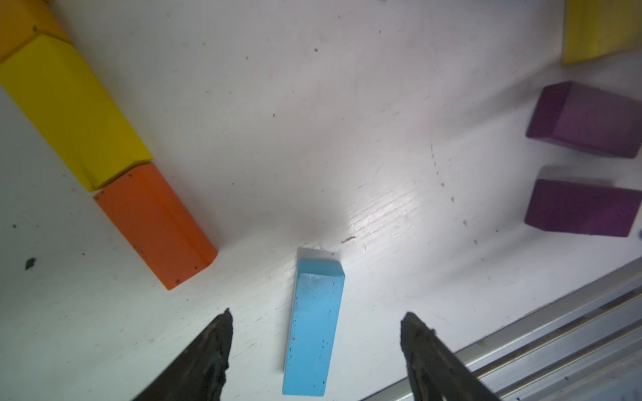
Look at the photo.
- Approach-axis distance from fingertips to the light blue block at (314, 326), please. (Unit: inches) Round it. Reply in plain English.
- To be level with the light blue block at (314, 326), the gripper must still advance 1 inch.
